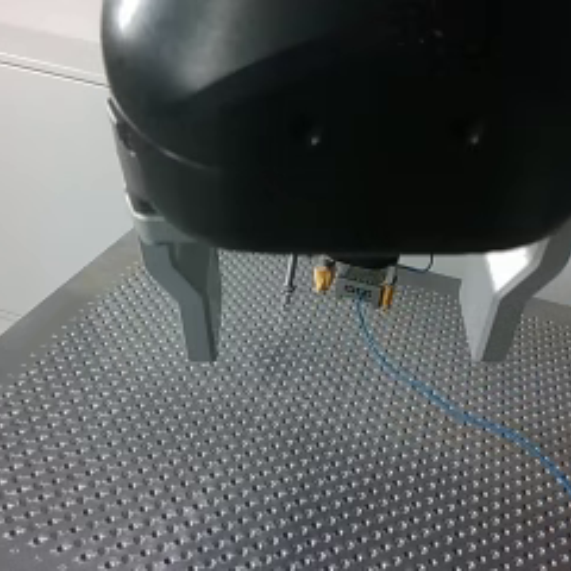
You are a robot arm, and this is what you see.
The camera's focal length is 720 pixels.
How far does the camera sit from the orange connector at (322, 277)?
70.9 centimeters.
